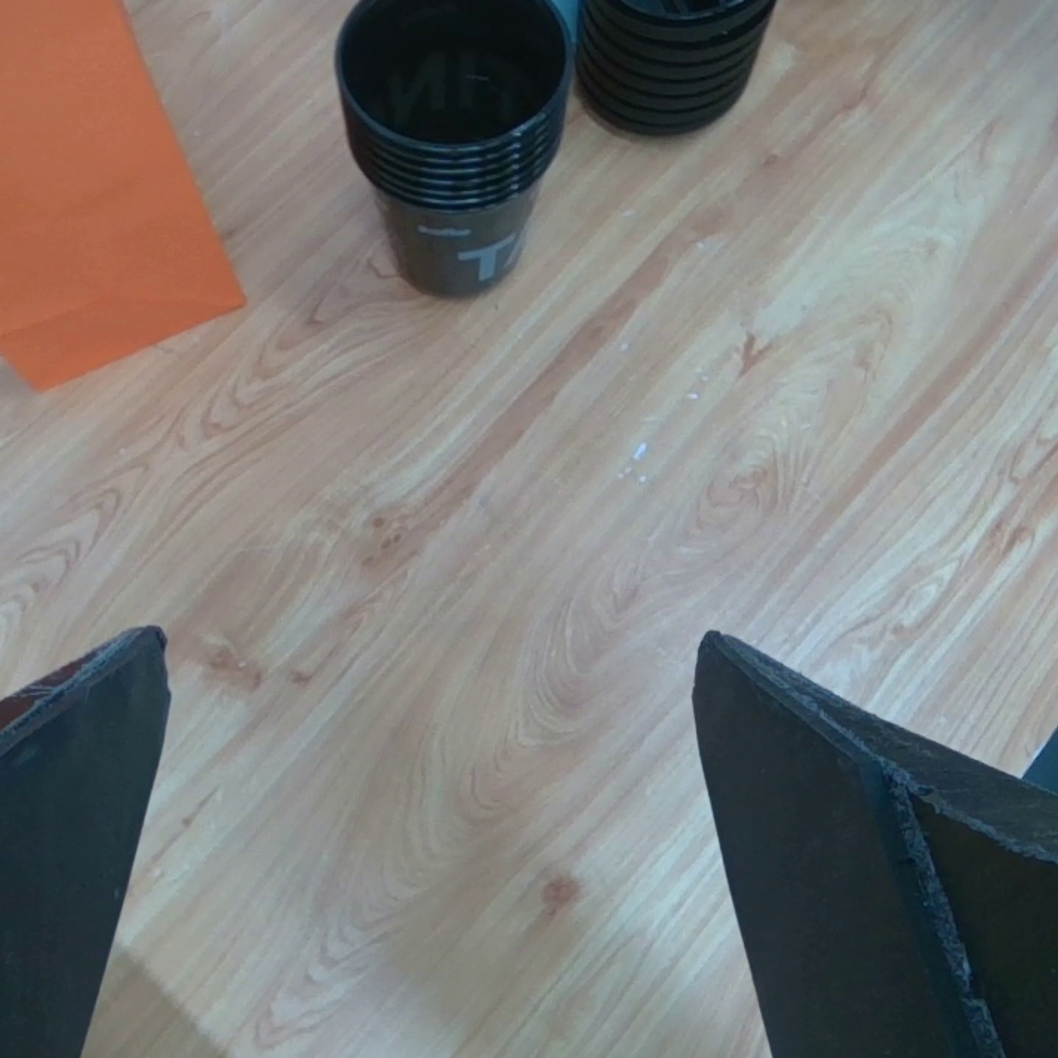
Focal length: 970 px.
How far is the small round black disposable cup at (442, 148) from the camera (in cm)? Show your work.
Physical span ≈ 8.1 cm
Edges: (350, 148), (557, 148)
Span in the image = 557 - 350 = 207 px
Distance = focal length * physical span / span in the image = 970 * 8.1 / 207 = 38.0 cm
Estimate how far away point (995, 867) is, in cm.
7.0
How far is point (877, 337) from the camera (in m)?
0.460
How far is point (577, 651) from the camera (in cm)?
42.2
